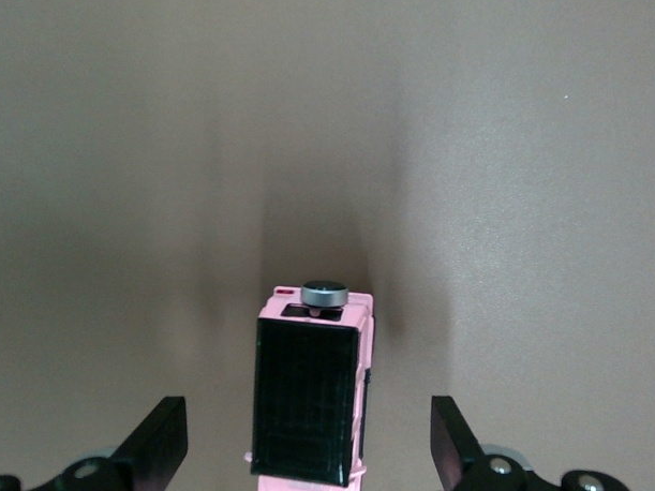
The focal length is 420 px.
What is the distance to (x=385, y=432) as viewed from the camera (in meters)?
0.215

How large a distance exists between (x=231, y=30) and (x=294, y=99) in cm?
4.6

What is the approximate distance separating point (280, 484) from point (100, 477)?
88 mm

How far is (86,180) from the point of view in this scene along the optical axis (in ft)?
0.736

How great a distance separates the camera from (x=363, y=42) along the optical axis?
0.196 meters

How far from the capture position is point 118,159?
0.724ft

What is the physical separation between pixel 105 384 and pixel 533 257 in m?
0.240

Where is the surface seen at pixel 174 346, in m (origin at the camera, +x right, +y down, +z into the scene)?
(-0.084, 0.056, 0.228)

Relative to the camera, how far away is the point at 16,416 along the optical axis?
246 millimetres

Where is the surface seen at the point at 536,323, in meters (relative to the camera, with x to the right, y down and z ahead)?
(0.101, 0.038, 0.198)

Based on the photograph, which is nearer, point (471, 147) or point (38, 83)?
point (471, 147)

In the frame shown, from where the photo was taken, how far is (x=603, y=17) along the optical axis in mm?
180

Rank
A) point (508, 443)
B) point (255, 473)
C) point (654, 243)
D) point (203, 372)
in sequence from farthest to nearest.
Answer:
point (203, 372)
point (508, 443)
point (654, 243)
point (255, 473)

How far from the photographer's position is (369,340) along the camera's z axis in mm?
187

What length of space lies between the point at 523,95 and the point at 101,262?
23.1 centimetres

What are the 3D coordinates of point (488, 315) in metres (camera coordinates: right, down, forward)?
(0.079, 0.034, 0.201)

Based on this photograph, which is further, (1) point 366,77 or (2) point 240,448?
(2) point 240,448

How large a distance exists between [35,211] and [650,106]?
12.24 inches

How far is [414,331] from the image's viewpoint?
208 millimetres

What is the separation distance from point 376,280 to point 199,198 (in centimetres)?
10.0

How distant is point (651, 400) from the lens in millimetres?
193

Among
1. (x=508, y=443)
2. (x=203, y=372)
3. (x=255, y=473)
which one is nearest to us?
(x=255, y=473)

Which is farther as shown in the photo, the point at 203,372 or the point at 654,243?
the point at 203,372
